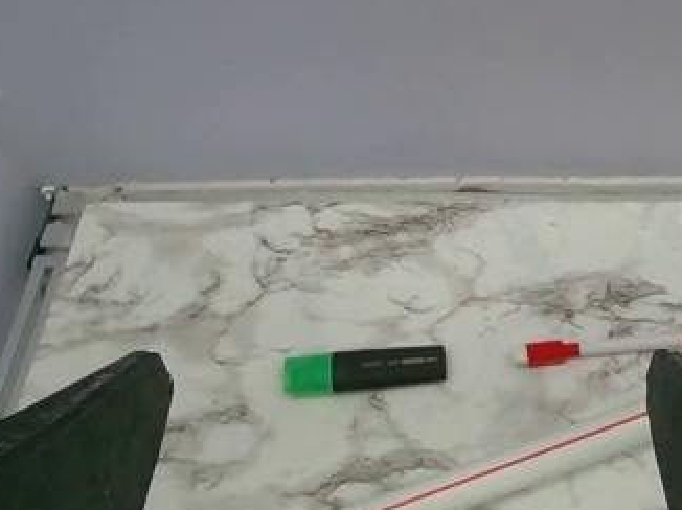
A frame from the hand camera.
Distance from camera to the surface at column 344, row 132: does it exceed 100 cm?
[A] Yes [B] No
B
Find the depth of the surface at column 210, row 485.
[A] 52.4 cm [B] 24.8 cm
A
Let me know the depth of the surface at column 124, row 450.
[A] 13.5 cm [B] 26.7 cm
A
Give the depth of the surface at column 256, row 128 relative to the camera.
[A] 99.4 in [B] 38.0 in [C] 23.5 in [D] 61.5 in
C
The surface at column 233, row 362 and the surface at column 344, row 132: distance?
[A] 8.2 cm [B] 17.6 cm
B
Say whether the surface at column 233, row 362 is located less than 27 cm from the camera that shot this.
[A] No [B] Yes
A
